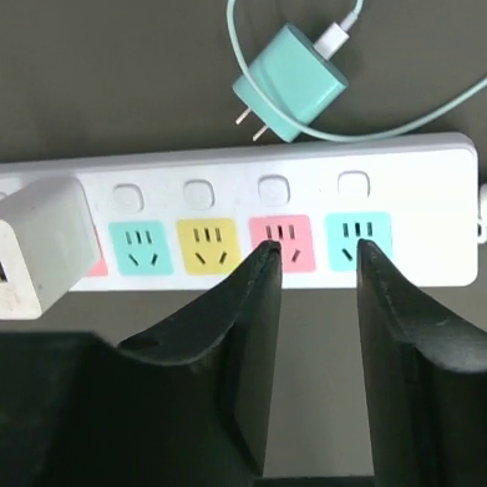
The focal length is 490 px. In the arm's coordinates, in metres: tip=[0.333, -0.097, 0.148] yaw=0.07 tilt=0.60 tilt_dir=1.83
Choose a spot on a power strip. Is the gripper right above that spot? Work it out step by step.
Power strip: at (178, 218)
Where the gripper would land: (345, 169)
Gap right in the picture ≈ -0.093 m
Gap up in the picture ≈ -0.031 m
Picture right, in the arm's axes = (cos(yaw), sin(yaw)) = (cos(0.07), sin(0.07)) = (0.998, 0.070)
Picture up, in the arm's axes = (-sin(yaw), cos(yaw)) = (-0.070, 0.998)
Move = gap right × picture right + gap up × picture up = -0.093 × (0.998, 0.070) + (-0.031) × (-0.070, 0.998) = (-0.091, -0.037) m
Goal = tip + move = (0.333, -0.097) + (-0.091, -0.037) = (0.242, -0.134) m
Length of the move = √((-0.091)² + (-0.037)²) = 0.098 m
Lined up (within 0.02 m)? 0.098 ≥ 0.02, so no
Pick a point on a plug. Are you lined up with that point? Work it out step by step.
Plug: at (292, 70)
Where the gripper would land: (345, 169)
Gap right in the picture ≈ -0.027 m
Gap up in the picture ≈ 0.049 m
Picture right, in the arm's axes = (cos(yaw), sin(yaw)) = (cos(0.07), sin(0.07)) = (0.998, 0.070)
Picture up, in the arm's axes = (-sin(yaw), cos(yaw)) = (-0.070, 0.998)
Move = gap right × picture right + gap up × picture up = -0.027 × (0.998, 0.070) + 0.049 × (-0.070, 0.998) = (-0.030, 0.047) m
Goal = tip + move = (0.333, -0.097) + (-0.030, 0.047) = (0.303, -0.050) m
Length of the move = √((-0.030)² + 0.047²) = 0.056 m
Lined up (within 0.02 m)? 0.056 ≥ 0.02, so no
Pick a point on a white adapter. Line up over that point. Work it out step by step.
White adapter: at (29, 244)
Where the gripper would land: (345, 169)
Gap right in the picture ≈ -0.147 m
Gap up in the picture ≈ -0.029 m
Picture right, in the arm's axes = (cos(yaw), sin(yaw)) = (cos(0.07), sin(0.07)) = (0.998, 0.070)
Picture up, in the arm's axes = (-sin(yaw), cos(yaw)) = (-0.070, 0.998)
Move = gap right × picture right + gap up × picture up = -0.147 × (0.998, 0.070) + (-0.029) × (-0.070, 0.998) = (-0.145, -0.039) m
Goal = tip + move = (0.333, -0.097) + (-0.145, -0.039) = (0.188, -0.136) m
Length of the move = √((-0.145)² + (-0.039)²) = 0.150 m
Lined up before the move (within 0.02 m)? 0.150 ≥ 0.02, so no
